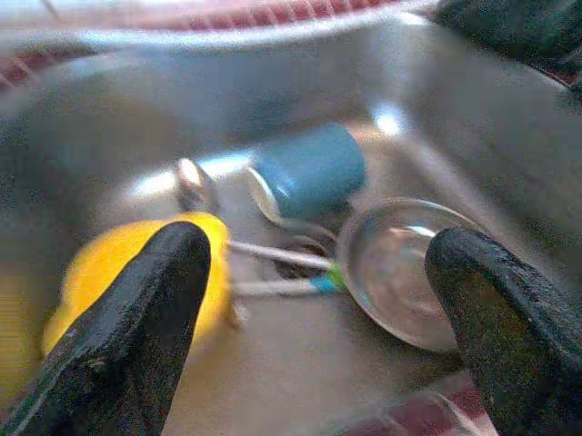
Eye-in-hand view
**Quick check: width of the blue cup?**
77 millimeters

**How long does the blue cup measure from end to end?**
109 millimeters

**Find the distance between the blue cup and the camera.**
324 millimeters

